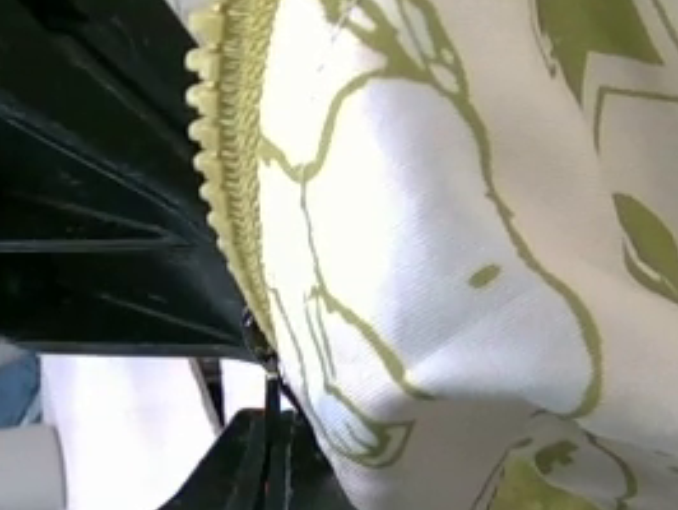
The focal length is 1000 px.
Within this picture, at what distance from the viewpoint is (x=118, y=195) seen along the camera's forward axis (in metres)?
0.161

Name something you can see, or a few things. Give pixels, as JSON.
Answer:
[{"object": "zipper teeth", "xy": [210, 98]}]

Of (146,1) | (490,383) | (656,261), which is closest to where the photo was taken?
(490,383)

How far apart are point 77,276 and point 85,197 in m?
0.023

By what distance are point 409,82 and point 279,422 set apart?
0.183ft

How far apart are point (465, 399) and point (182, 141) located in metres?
0.074

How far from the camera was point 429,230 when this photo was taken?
94mm

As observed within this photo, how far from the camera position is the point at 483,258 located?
94mm

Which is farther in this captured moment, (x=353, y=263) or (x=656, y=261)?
(x=656, y=261)

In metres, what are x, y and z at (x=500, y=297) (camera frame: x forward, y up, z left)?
(0.094, -0.004, -0.015)

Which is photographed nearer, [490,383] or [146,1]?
[490,383]

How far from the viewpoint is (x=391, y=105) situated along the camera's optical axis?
0.320 ft

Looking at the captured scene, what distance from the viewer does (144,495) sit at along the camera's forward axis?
54.5 centimetres

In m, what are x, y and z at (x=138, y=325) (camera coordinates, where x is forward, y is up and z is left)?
(0.173, -0.012, 0.035)

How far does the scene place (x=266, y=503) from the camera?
104mm

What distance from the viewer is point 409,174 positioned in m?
0.095

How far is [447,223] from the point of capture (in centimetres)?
9.4
